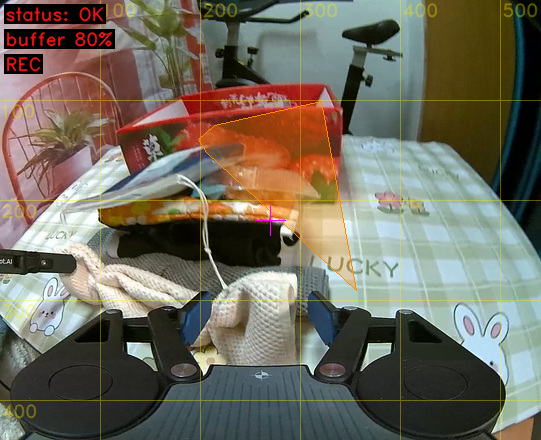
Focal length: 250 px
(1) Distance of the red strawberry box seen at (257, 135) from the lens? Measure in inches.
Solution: 11 inches
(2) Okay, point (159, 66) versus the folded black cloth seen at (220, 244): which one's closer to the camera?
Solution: The folded black cloth seen at (220, 244)
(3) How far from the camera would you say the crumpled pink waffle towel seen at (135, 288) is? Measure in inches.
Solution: 7 inches
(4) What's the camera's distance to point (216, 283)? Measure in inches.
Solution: 8 inches
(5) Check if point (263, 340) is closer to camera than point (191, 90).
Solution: Yes
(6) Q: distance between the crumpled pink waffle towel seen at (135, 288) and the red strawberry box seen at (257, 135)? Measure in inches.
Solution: 8 inches
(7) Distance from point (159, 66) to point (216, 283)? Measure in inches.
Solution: 36 inches
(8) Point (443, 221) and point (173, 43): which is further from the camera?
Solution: Point (173, 43)
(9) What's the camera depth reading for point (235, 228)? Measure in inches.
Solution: 9 inches
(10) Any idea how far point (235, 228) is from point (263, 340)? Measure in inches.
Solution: 4 inches
